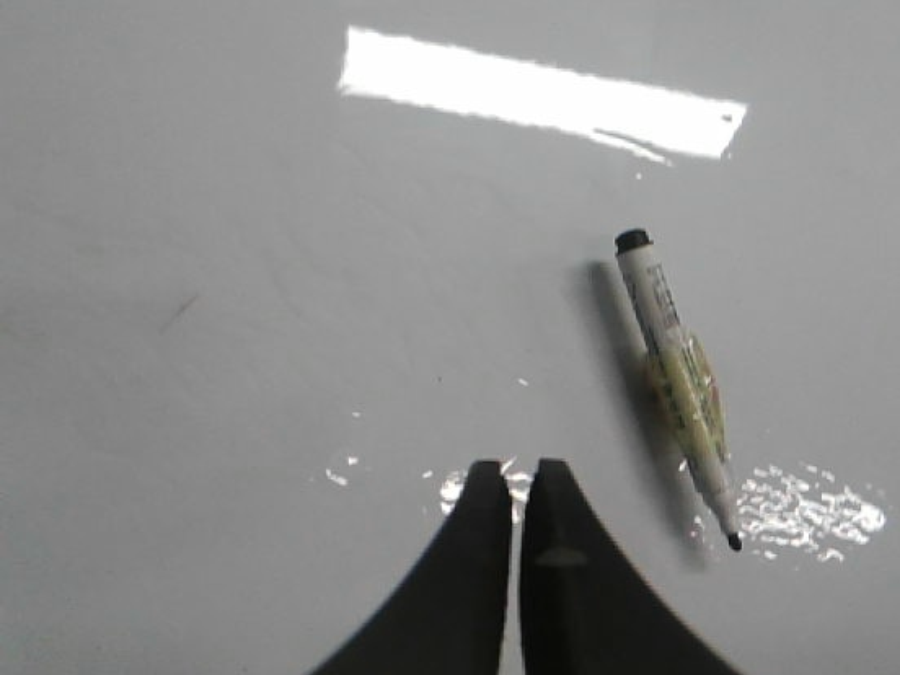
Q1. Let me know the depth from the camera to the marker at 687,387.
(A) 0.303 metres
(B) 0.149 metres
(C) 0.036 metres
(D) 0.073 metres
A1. A

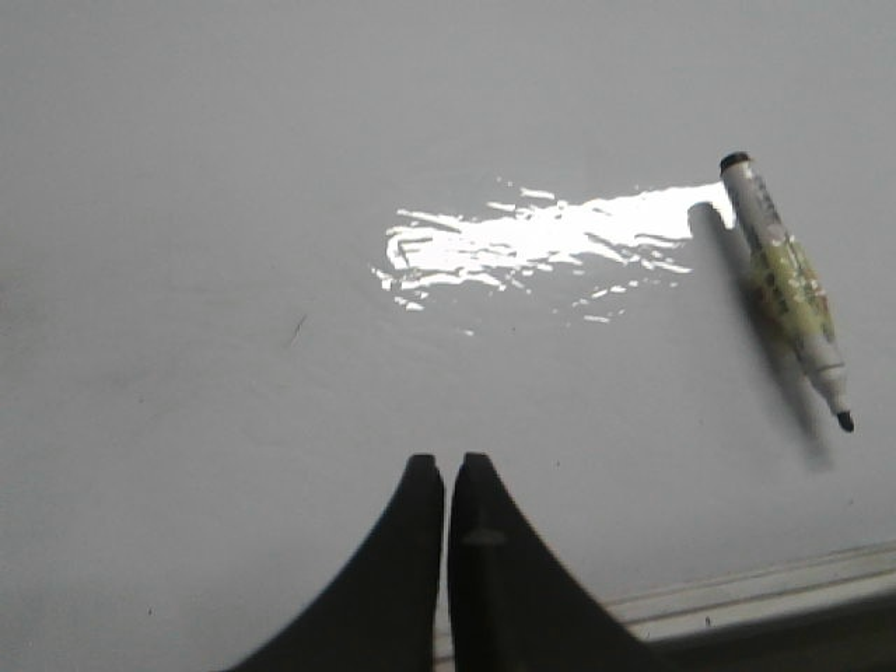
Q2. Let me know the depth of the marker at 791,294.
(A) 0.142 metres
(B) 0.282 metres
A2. B

